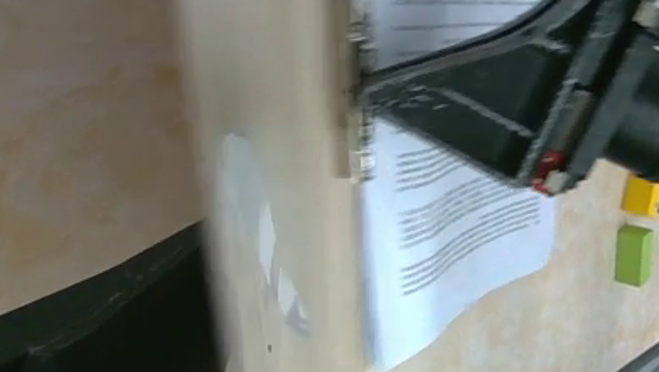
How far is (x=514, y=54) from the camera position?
0.293m

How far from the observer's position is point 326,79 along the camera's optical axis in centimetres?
32.5

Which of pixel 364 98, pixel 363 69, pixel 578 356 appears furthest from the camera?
pixel 578 356

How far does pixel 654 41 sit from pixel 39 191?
0.235 metres

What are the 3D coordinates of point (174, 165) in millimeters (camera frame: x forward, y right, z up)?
(300, -59, 8)

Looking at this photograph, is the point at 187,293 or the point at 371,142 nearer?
the point at 187,293

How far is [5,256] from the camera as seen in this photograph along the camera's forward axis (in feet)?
0.861

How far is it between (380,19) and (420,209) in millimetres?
112

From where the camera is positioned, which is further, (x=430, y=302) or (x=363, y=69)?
(x=430, y=302)

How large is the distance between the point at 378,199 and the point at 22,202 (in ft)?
0.568

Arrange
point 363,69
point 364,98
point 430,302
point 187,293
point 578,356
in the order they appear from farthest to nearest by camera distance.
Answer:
point 578,356 > point 430,302 > point 363,69 > point 364,98 > point 187,293

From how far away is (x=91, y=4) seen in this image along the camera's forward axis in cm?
26.4

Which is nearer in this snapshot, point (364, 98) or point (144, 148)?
point (144, 148)

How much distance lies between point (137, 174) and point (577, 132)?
0.569 ft

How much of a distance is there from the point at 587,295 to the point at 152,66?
0.461 metres

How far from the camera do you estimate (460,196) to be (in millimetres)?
440

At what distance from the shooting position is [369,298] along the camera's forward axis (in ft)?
1.292

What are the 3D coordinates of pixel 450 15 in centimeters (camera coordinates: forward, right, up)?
(40.3, 6.9, 9.6)

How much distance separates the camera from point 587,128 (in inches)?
11.20

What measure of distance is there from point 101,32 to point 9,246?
0.257 feet

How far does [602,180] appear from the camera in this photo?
23.55 inches

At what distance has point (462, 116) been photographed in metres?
0.307

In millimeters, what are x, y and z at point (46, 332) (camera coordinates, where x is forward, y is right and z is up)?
(93, -32, -17)
